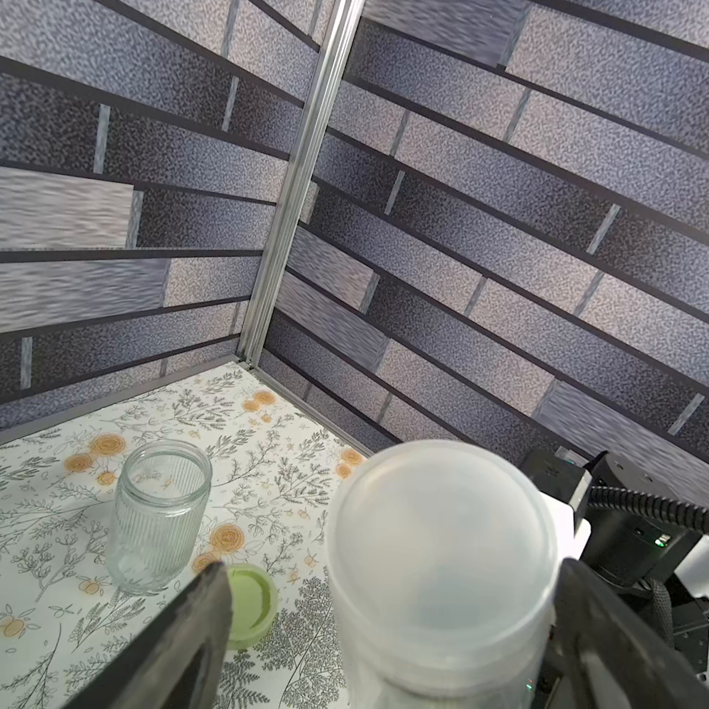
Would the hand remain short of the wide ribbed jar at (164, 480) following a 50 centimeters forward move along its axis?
no
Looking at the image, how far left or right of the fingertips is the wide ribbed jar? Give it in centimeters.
left: 20.6
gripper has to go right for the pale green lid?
no
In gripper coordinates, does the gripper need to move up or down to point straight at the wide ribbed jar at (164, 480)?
down
